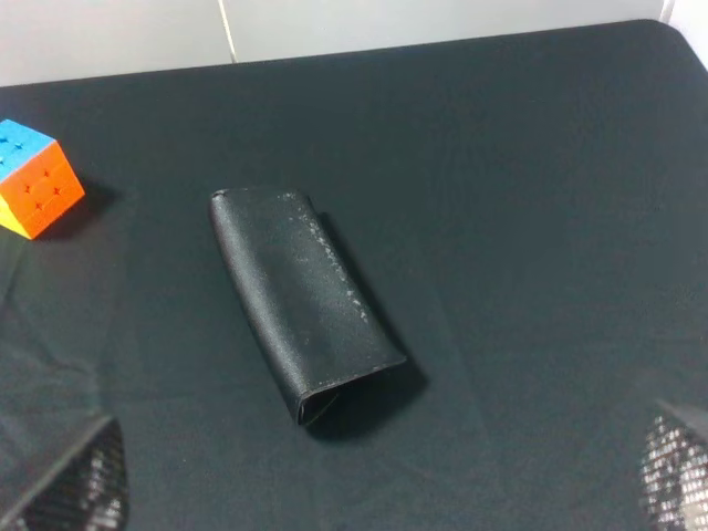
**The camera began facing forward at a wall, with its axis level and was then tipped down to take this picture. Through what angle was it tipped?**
48 deg

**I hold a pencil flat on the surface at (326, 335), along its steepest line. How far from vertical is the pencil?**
76 deg

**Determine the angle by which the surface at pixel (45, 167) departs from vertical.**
1 deg

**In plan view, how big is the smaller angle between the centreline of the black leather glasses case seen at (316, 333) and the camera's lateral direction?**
65 deg

